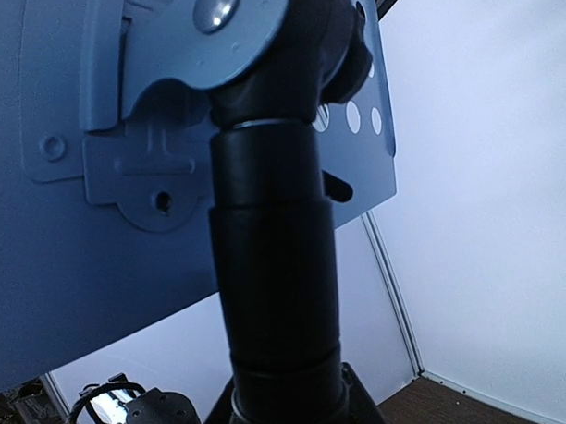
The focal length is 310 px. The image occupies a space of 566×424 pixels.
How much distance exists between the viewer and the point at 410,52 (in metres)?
0.553

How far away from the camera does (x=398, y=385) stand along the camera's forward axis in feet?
2.755

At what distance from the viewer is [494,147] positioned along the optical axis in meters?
0.452

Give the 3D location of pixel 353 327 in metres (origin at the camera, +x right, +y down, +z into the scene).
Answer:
(0.203, 0.335, 0.852)

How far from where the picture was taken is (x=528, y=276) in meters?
0.444

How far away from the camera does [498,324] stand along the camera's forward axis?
0.537m

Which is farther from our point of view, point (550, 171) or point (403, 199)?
point (403, 199)

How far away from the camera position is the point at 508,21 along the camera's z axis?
0.333 meters

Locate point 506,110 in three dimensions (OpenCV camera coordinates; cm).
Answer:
(36.4, -16.6, 40.4)

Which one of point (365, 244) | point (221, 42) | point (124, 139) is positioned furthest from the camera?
point (365, 244)

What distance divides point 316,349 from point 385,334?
37.22 inches

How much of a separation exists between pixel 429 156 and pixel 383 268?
0.395 meters

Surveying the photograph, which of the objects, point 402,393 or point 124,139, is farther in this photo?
point 402,393

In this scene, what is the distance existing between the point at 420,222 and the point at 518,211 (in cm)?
28.5

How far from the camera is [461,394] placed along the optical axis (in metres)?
0.644

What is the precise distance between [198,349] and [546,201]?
0.814 m

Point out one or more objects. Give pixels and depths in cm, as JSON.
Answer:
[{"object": "black post", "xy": [276, 284], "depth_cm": 5.0}, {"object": "pale perforated tray", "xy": [72, 294], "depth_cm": 6.0}]

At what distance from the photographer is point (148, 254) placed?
0.239ft
